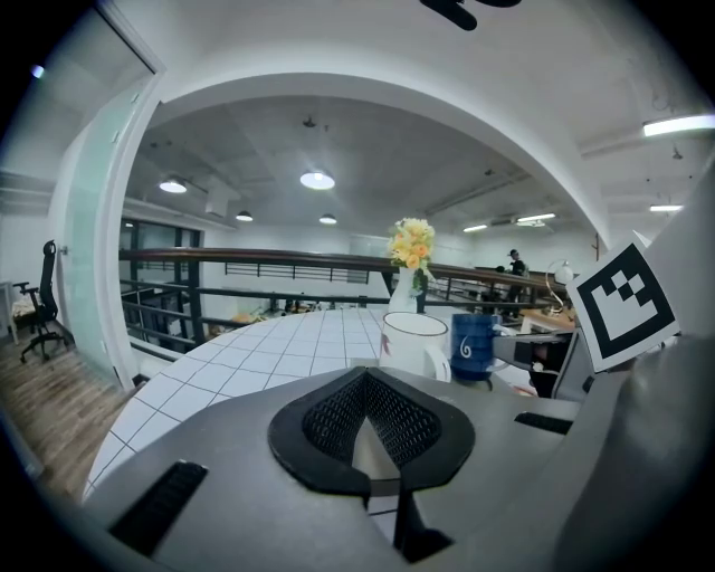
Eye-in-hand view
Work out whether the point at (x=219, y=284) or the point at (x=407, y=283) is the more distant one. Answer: The point at (x=219, y=284)
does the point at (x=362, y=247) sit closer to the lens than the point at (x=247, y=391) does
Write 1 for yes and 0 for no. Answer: 0
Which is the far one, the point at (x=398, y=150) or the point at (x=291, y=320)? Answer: The point at (x=398, y=150)
